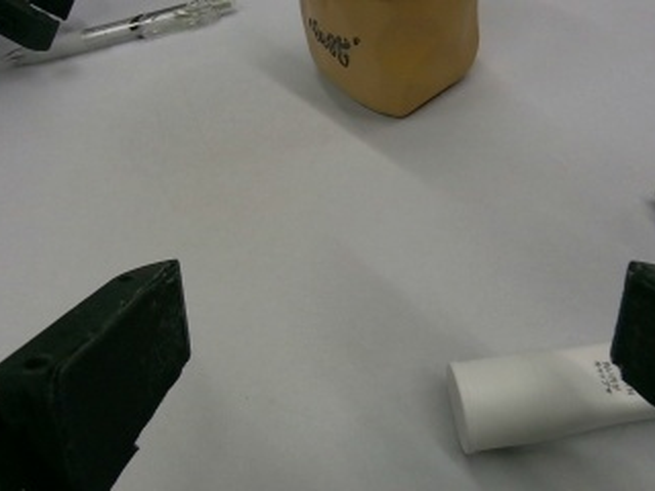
Query: Give the depth of the pen at (148, 23) relative to the camera. I need it in cm. Return JSON.
Result: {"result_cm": 28.3}
Query: how far away is the tan cup at (389, 52) from the camera in this shot
I need it in cm. Return JSON.
Result: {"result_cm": 17.5}
Query: How much distance separates the camera from the white tube at (549, 393) (cm)? Return JSON.
Result: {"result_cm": 11.1}
